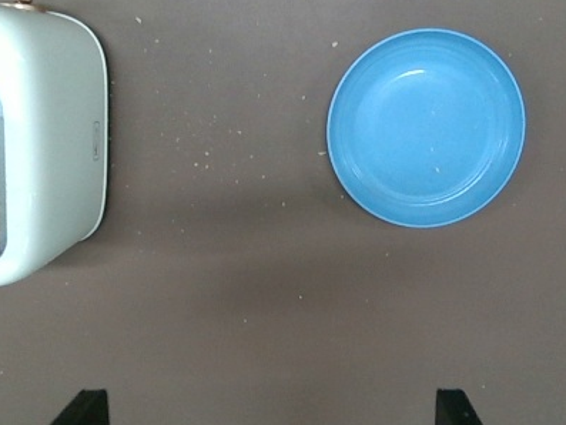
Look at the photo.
The surface at (401, 117) is at a depth of 21.9 inches.
Checking the surface at (506, 288) against the surface at (23, 149), the one with less depth is the surface at (23, 149).
The distance of the surface at (196, 305) from the surface at (506, 288) is about 13.7 inches.
